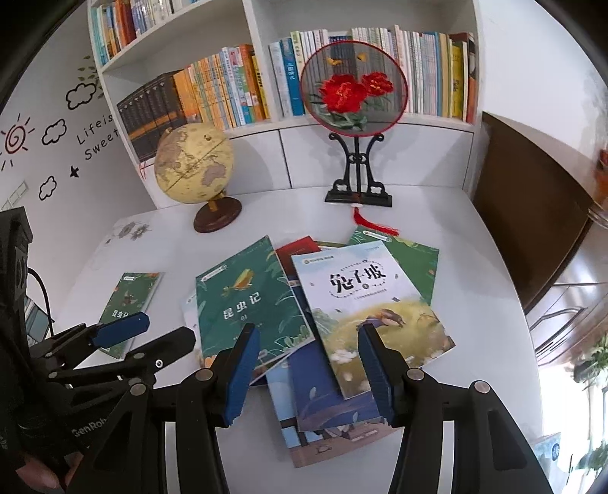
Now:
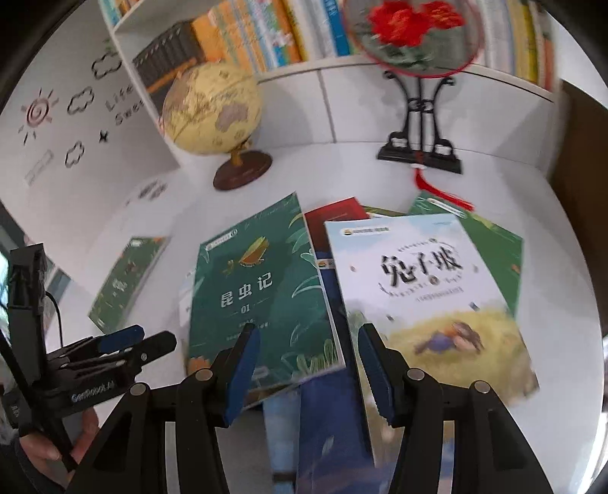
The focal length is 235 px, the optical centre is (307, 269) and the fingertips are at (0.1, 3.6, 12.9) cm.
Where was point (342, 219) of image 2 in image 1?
[302, 252]
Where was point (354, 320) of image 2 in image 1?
[316, 313]
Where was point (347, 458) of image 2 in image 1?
[327, 398]
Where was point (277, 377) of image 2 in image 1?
[274, 354]
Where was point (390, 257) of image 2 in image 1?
[335, 275]
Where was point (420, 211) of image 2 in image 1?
[357, 241]
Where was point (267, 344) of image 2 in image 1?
[264, 336]
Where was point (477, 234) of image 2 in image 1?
[399, 252]
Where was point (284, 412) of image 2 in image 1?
[281, 378]
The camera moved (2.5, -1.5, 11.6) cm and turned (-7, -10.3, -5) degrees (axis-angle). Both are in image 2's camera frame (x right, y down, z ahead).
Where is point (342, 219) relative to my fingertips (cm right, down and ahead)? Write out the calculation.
In image 1: (302, 252)
Lens distortion: small
Without the rotation = (302, 252) rotated by (7, 10.3, 5) degrees = (348, 224)
Parallax in x = 348 - 342 = 6 px, too small to triangulate
Depth ~ 26.8 cm
Right of the camera ~ 4.1 cm
Down from the camera ~ -5.9 cm
Offset = (right, down, depth) - fingertips = (4.1, -5.9, 26.8) - (0.1, 3.6, 12.9) = (4.0, -9.5, 13.9) cm
Between the fingers? no
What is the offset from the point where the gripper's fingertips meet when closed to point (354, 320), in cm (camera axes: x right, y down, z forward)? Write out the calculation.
In image 1: (316, 313)
Lens distortion: small
Without the rotation = (316, 313) rotated by (7, 10.3, 5) degrees = (356, 287)
Parallax in y = 287 - 320 = -33 px
Pixels from centre = 287 - 269 = 18 px
Depth = (focal length * move down - pixels from centre * move ahead) / parallax = (235 * (-1.5) - 18 * 11.6) / (-33) = (-352.5 - 208.8) / (-33) = -561.3 / (-33) = 17.0 cm
Right of the camera ~ 3.6 cm
Down from the camera ~ 3.8 cm
Offset = (right, down, depth) - fingertips = (3.6, 3.8, 17.0) - (0.1, 3.6, 12.9) = (3.5, 0.2, 4.1) cm
Between the fingers? no
